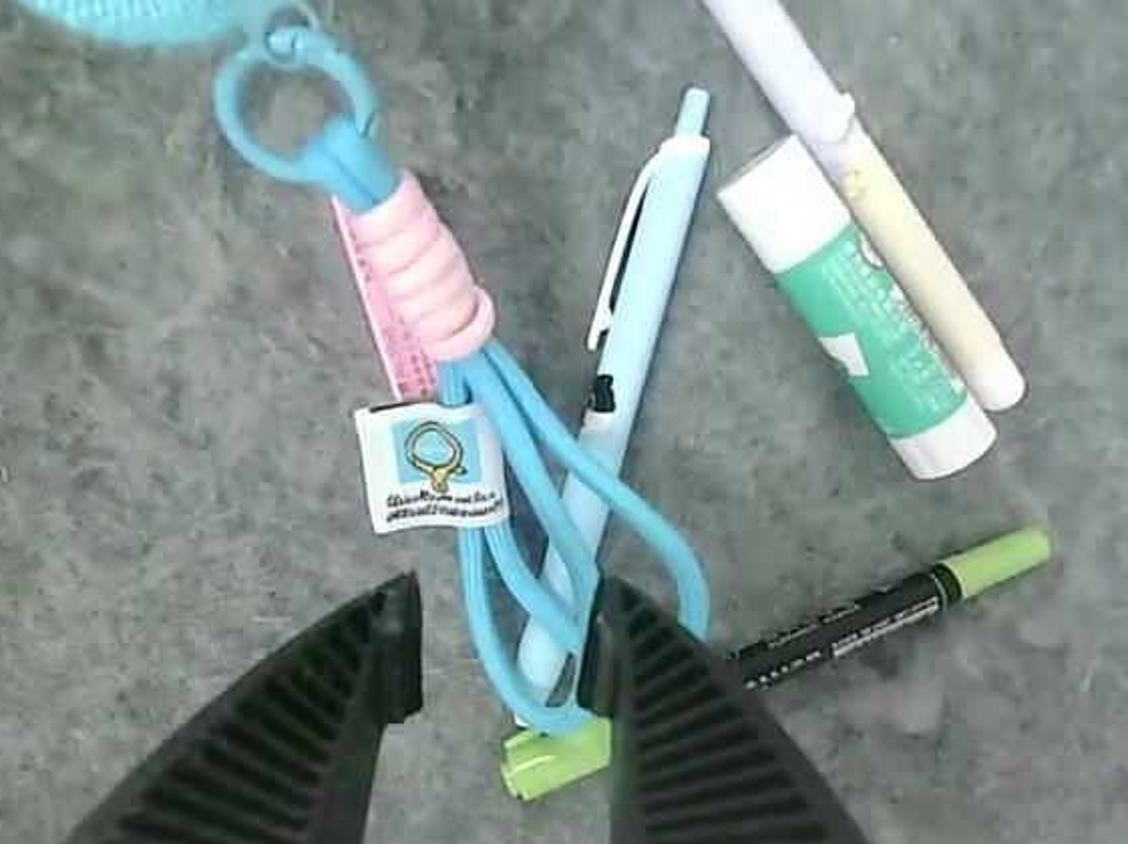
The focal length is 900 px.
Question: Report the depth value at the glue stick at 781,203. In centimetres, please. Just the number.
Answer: 19.1

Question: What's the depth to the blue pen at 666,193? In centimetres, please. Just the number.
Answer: 19.7

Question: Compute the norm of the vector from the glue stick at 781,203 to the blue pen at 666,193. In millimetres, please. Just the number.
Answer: 24

